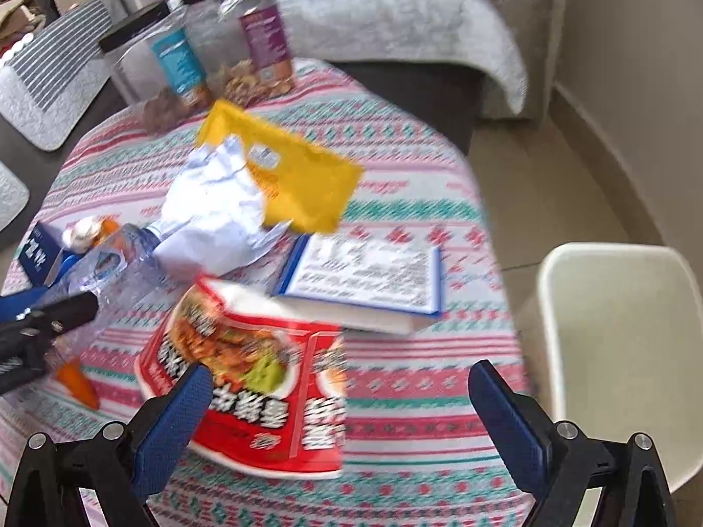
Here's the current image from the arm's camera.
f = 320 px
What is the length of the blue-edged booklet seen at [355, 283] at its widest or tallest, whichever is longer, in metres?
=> About 0.093 m, I think.
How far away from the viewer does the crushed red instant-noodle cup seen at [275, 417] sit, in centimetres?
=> Roughly 14.0 cm.
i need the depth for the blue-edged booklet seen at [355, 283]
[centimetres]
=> Depth: 17.4 cm.
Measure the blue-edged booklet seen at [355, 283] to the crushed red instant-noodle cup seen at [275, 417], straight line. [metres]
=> I get 0.083 m.
